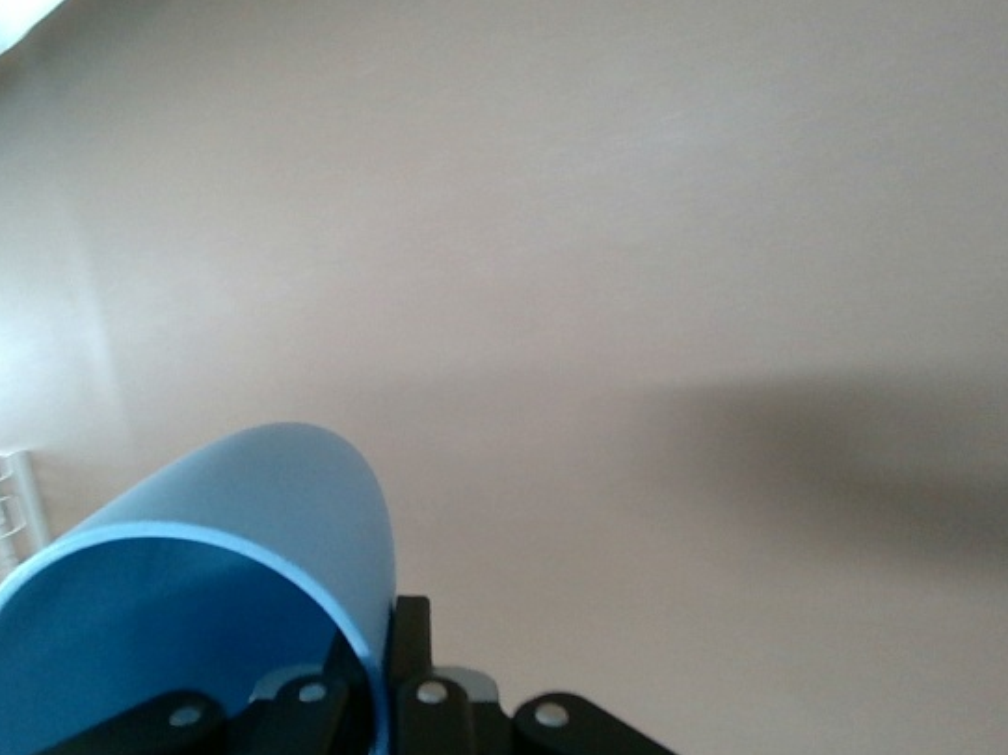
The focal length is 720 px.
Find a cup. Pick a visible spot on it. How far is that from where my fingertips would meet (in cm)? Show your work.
Where the fingertips would meet: at (392, 640), depth: about 16.4 cm
Cup: at (214, 581), depth: about 20.9 cm
Ahead = object depth - fingertip depth = 20.9 - 16.4 = 4.5 cm
Right of the fingertips: about -5.5 cm
Down from the fingertips: about -0.1 cm
Distance = sqrt(ahead^2 + right^2 + down^2) = sqrt(4.5^2 + (-5.5)^2 + (-0.1)^2) = 7.1 cm
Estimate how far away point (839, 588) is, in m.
0.330
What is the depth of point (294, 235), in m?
0.494
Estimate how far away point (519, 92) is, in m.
0.374
